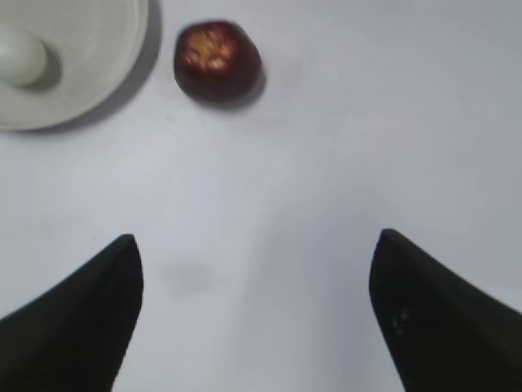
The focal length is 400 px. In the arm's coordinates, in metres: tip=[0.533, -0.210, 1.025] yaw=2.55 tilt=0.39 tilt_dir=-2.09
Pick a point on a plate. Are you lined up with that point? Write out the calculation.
Plate: at (95, 37)
Where the gripper would land: (262, 202)
Offset right in the picture ≈ -0.131 m
Offset up in the picture ≈ 0.132 m
Picture right, in the arm's axes = (cos(yaw), sin(yaw)) = (cos(2.55), sin(2.55)) = (-0.830, 0.558)
Picture up, in the arm's axes = (-sin(yaw), cos(yaw)) = (-0.558, -0.830)
Move = offset right × picture right + offset up × picture up = -0.131 × (-0.830, 0.558) + 0.132 × (-0.558, -0.830) = (0.035, -0.183) m
Target = tip + move = (0.533, -0.210) + (0.035, -0.183) = (0.568, -0.393) m
Length of the move = √(0.035² + (-0.183)²) = 0.186 m
Lined up (within 0.02 m)? 0.186 ≥ 0.02, so no
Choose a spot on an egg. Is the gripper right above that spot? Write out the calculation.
Egg: at (22, 52)
Where the gripper would land: (262, 202)
Offset right in the picture ≈ -0.173 m
Offset up in the picture ≈ 0.113 m
Picture right, in the arm's axes = (cos(yaw), sin(yaw)) = (cos(2.55), sin(2.55)) = (-0.830, 0.558)
Picture up, in the arm's axes = (-sin(yaw), cos(yaw)) = (-0.558, -0.830)
Move = offset right × picture right + offset up × picture up = -0.173 × (-0.830, 0.558) + 0.113 × (-0.558, -0.830) = (0.081, -0.190) m
Target = tip + move = (0.533, -0.210) + (0.081, -0.190) = (0.614, -0.400) m
Length of the move = √(0.081² + (-0.190)²) = 0.207 m
Lined up (within 0.02 m)? 0.207 ≥ 0.02, so no
